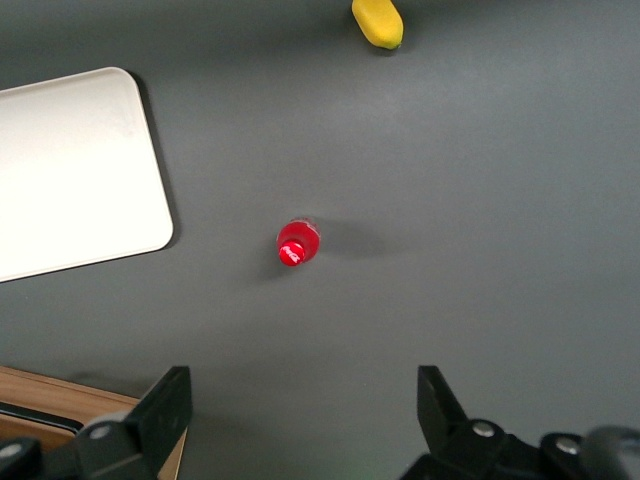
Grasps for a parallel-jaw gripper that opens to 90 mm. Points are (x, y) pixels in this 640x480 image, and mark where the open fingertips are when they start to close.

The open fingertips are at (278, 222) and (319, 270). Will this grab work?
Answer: Yes

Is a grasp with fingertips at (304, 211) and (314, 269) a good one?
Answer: No

